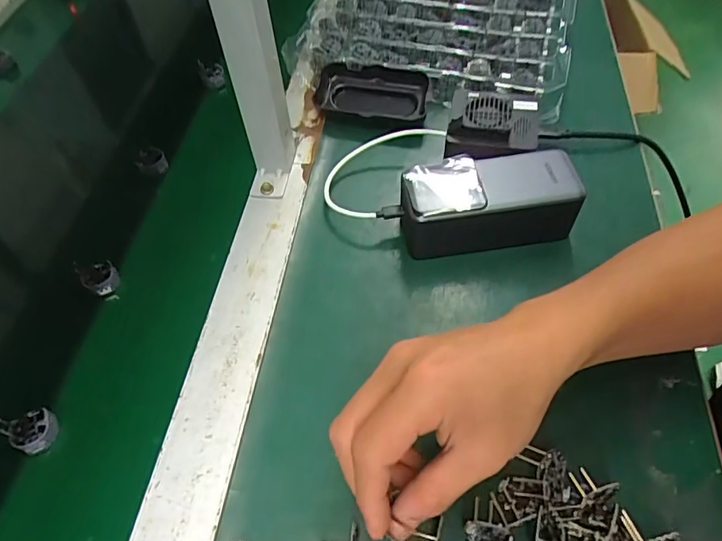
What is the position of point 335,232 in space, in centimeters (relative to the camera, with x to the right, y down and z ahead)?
(-2.1, -3.2, 41.5)

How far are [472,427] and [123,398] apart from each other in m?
0.485

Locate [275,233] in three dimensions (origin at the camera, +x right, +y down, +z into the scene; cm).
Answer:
(-7.1, -3.0, 41.7)

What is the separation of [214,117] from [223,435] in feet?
1.062

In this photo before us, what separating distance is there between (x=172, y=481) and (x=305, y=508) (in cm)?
8.6

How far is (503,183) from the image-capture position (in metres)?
0.367

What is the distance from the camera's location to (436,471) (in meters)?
0.234

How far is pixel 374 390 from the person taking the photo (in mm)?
239

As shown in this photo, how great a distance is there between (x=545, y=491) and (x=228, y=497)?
0.615ft

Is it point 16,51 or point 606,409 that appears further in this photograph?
point 16,51

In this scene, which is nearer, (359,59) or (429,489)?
(429,489)

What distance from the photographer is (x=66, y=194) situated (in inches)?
40.67

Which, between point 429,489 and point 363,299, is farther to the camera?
point 363,299

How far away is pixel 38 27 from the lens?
2.359ft

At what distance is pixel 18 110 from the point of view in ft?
2.815

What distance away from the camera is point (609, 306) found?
0.272m

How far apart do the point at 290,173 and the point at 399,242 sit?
0.410ft

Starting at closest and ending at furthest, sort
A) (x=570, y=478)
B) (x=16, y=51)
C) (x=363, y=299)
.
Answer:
(x=570, y=478) < (x=363, y=299) < (x=16, y=51)

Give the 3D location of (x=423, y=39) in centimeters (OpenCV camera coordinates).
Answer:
(6.4, -23.7, 51.3)

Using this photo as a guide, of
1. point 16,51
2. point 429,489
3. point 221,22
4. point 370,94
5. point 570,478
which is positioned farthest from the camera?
point 16,51

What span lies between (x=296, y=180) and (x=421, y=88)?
0.484ft

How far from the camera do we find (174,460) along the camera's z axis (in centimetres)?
31.9

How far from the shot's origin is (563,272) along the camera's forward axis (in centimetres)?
39.9
